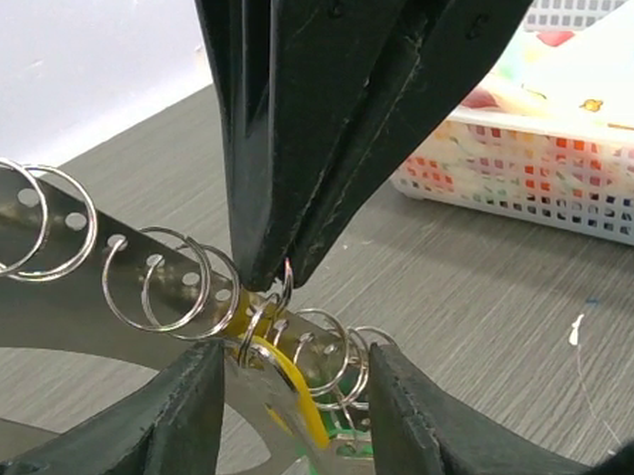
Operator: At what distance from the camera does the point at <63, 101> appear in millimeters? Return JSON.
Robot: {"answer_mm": 696}
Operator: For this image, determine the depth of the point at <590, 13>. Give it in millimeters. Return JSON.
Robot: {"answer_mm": 556}
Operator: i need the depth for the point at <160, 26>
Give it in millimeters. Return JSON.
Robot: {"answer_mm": 758}
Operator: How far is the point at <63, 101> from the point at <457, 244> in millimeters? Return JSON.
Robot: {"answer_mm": 483}
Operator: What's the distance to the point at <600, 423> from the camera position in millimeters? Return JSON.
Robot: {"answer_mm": 321}
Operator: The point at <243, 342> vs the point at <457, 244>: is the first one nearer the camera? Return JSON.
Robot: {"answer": true}
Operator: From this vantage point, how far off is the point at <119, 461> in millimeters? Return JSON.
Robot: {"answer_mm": 71}
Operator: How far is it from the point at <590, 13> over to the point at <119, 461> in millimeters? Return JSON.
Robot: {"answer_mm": 596}
